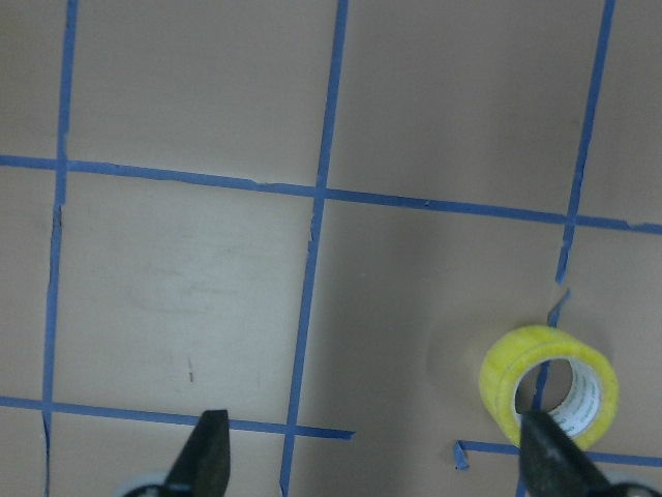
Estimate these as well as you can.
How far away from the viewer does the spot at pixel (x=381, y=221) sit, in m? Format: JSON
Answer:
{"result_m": 0.455}
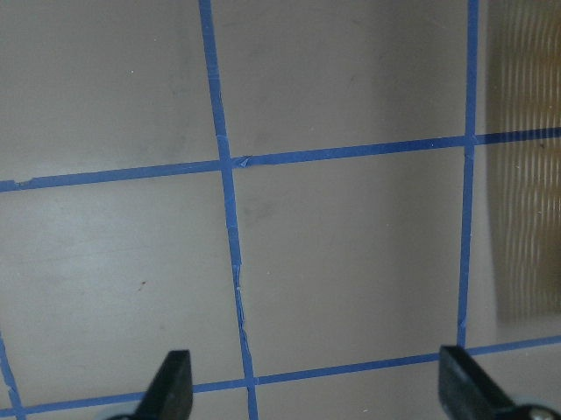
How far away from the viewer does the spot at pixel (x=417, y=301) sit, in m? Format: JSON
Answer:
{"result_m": 0.435}
